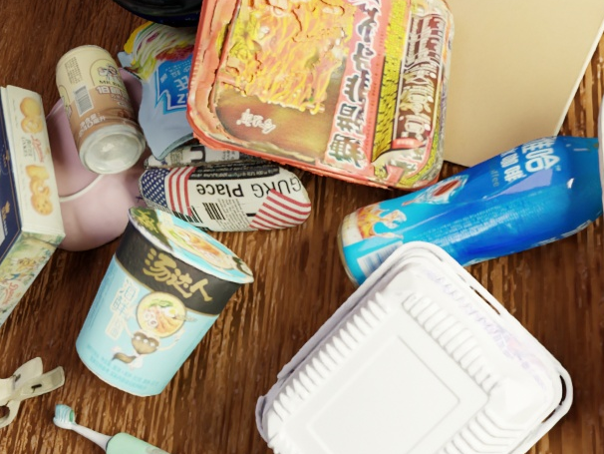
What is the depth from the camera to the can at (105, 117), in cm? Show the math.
Opposite edges: (79, 46), (119, 172)
Real span across the view ≈ 11.7 cm
Span in pixels = √((119 − 79)² + (172 − 46)²) = 132 px
Focal length ≈ 910 px
Depth = focal length × real span / span in pixels = 910 × 11.7 / 132 = 80.7 cm
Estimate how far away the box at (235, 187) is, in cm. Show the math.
Opposite edges: (146, 169), (308, 215)
Real span across the view ≈ 13.7 cm
Span in pixels = √((308 − 146)² + (215 − 169)²) = 168 px
Depth = focal length × real span / span in pixels = 910 × 13.7 / 168 = 74.2 cm
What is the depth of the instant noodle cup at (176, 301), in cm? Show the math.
Opposite edges: (201, 230), (99, 379)
Real span across the view ≈ 14.0 cm
Span in pixels = √((201 − 99)² + (379 − 230)²) = 181 px
Depth = focal length × real span / span in pixels = 910 × 14.0 / 181 = 70.4 cm
